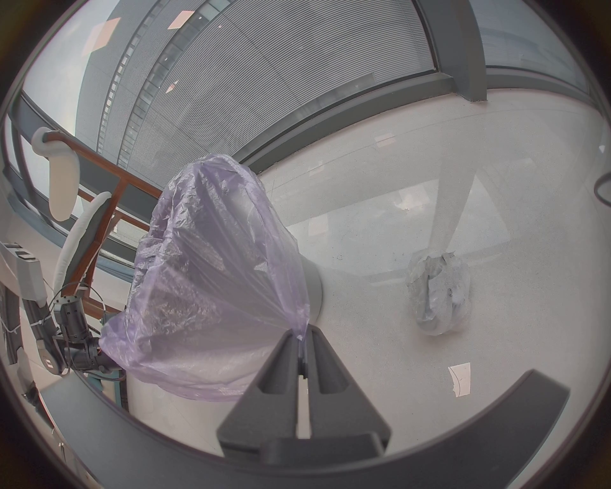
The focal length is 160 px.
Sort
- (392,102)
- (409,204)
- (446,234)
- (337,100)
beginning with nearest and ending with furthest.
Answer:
1. (446,234)
2. (409,204)
3. (392,102)
4. (337,100)

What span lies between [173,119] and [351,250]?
76.9cm

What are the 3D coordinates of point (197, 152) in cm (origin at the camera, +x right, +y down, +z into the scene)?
(-46.0, -39.3, 57.3)

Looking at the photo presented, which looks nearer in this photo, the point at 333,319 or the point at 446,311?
the point at 446,311

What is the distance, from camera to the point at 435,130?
0.255 metres

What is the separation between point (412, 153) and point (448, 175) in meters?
0.090

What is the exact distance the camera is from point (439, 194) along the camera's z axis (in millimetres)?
213

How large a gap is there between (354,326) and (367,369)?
0.208 feet

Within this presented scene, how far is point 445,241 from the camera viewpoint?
0.186m

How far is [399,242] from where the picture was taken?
0.741 ft

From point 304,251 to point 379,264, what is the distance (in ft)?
0.473

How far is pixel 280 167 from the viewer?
0.515 meters

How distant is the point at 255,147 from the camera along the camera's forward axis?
1.869 feet

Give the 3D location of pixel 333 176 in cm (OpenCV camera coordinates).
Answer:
(6.6, -16.0, 36.4)

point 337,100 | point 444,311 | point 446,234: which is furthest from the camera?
point 337,100

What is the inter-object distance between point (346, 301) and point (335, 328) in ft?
0.145

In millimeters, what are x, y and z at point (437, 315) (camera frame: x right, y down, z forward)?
(112, 60, 109)

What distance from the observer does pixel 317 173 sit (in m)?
0.399

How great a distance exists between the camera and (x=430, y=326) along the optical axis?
0.114 m

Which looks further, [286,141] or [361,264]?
[286,141]

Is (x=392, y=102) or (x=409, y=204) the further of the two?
(x=392, y=102)

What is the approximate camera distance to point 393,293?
0.204 meters

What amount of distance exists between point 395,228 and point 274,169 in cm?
45.3
